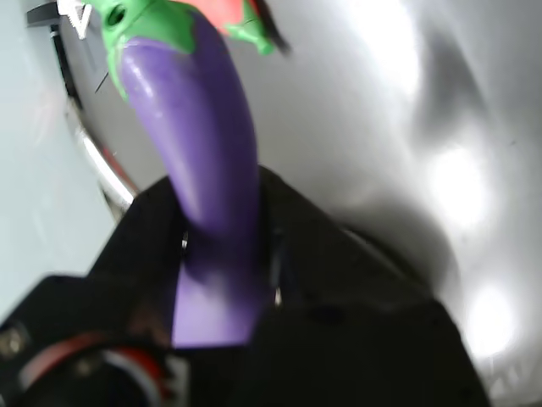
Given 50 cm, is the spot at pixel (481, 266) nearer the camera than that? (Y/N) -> Y
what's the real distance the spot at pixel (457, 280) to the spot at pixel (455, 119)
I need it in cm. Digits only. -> 12.1
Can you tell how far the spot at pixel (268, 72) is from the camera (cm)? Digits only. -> 28.0
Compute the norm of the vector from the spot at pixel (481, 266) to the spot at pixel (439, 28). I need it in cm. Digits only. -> 16.9
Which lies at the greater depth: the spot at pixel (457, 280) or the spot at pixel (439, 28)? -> spot at pixel (457, 280)
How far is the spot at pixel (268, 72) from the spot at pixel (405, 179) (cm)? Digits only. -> 13.6
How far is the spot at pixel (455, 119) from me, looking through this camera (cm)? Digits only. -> 20.3
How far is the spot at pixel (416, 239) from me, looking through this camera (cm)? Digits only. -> 25.3
